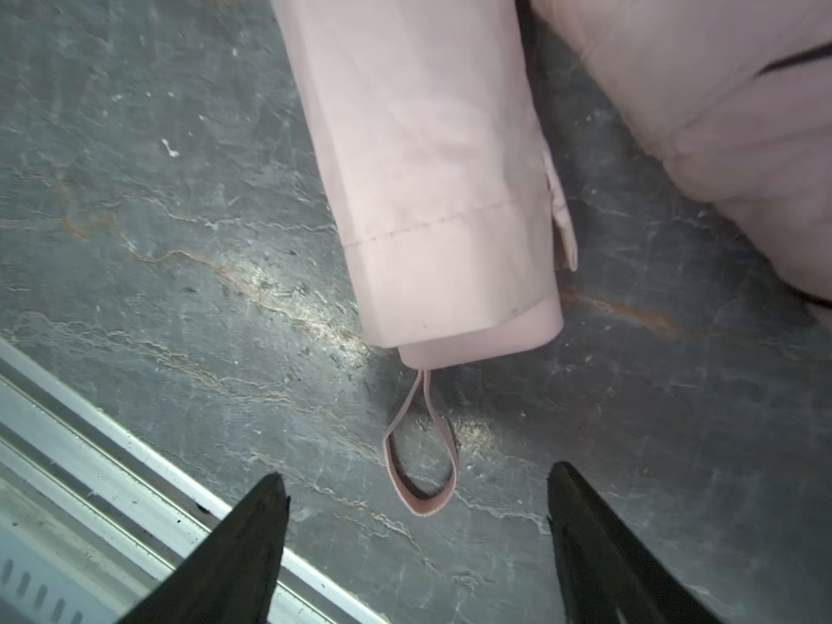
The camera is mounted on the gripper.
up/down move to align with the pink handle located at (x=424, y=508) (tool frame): down: 5 cm
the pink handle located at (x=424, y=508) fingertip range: 6 cm
